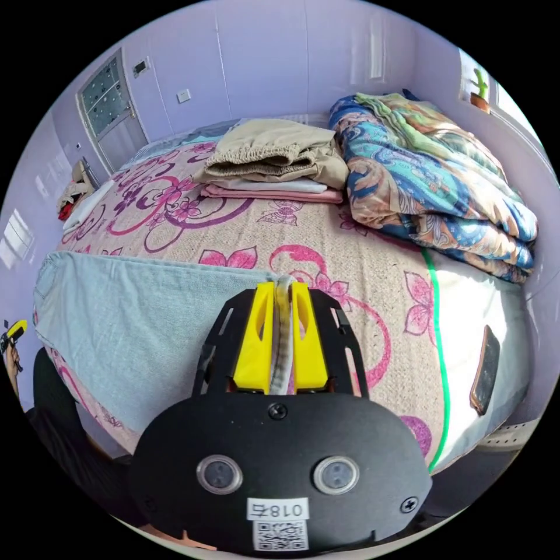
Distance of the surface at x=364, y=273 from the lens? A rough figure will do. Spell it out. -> two hundred sixteen millimetres
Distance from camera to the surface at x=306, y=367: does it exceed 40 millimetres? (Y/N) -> Y
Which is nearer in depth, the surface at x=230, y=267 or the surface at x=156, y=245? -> the surface at x=230, y=267
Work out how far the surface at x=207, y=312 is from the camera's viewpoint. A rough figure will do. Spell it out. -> one hundred eighty-seven millimetres
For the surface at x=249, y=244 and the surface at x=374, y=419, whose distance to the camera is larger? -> the surface at x=249, y=244
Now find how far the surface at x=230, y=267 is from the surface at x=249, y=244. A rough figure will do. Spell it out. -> fifty-eight millimetres
